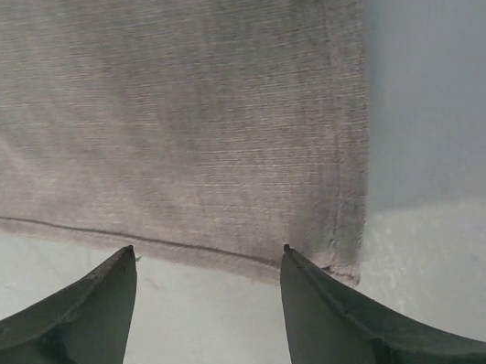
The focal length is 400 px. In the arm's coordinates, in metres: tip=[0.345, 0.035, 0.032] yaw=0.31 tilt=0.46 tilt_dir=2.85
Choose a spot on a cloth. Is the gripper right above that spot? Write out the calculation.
Cloth: at (99, 117)
Going straight down, the gripper lands at: (229, 217)
Offset right in the image ≈ -0.058 m
Offset up in the image ≈ 0.036 m
Image right, in the arm's axes = (cos(yaw), sin(yaw)) = (cos(0.31), sin(0.31)) = (0.952, 0.305)
Image up, in the arm's axes = (-sin(yaw), cos(yaw)) = (-0.305, 0.952)
Move = offset right × image right + offset up × image up = -0.058 × (0.952, 0.305) + 0.036 × (-0.305, 0.952) = (-0.066, 0.017) m
Goal = tip + move = (0.345, 0.035) + (-0.066, 0.017) = (0.279, 0.052) m
Distance to move = √((-0.066)² + 0.017²) = 0.068 m
Lined up (within 0.02 m)? 0.068 ≥ 0.02, so no
